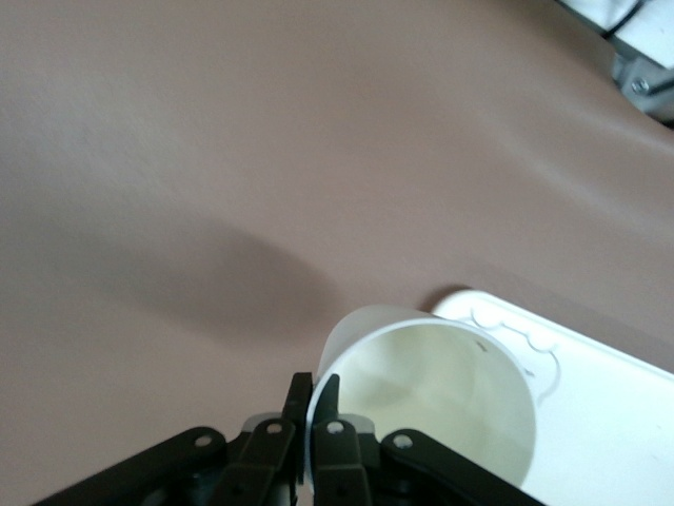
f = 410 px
How much distance separates the camera from the spot at (x=63, y=88)? Answer: 26.5 centimeters
The spot at (x=193, y=27) is it farther from camera than the spot at (x=382, y=322)? (yes/no) Answer: Yes
I'd like the distance from the camera to the spot at (x=302, y=366). Answer: 29.4 centimeters
What distance separates the spot at (x=94, y=95) from the camera? Answer: 26.8 centimeters
The spot at (x=302, y=366) and the spot at (x=63, y=88): distance? Answer: 24.6 centimeters
